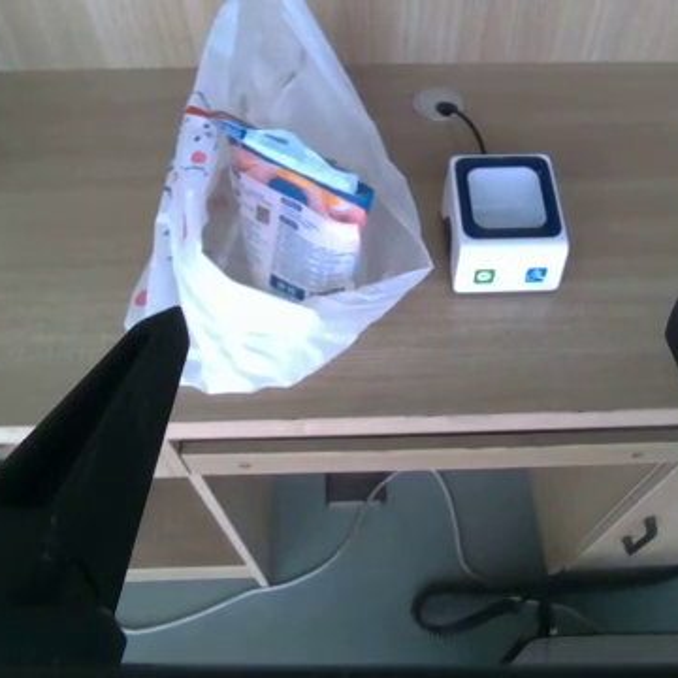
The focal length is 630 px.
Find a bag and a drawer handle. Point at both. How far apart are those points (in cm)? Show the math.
Bag: at (274, 81), depth: about 60.0 cm
Drawer handle: at (633, 545), depth: about 85.5 cm
Difference in the image plane: about 69.5 cm
Depth difference = 85.5 - 60.0 = 25.5 cm
Distance = sqrt(difference in the image plane^2 + depth difference^2) = sqrt(69.5^2 + 25.5^2) = 74.0 cm
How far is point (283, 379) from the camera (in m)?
0.47
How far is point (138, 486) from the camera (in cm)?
10.5
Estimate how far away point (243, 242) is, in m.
0.53
